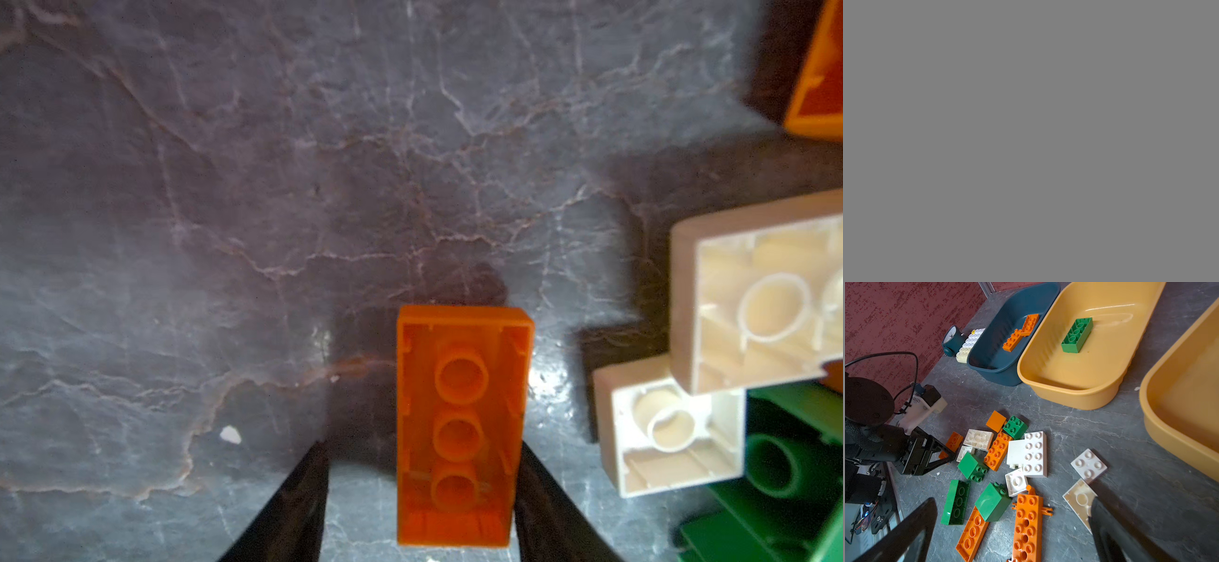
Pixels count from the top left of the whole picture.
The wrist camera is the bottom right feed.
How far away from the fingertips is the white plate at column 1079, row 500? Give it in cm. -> 13
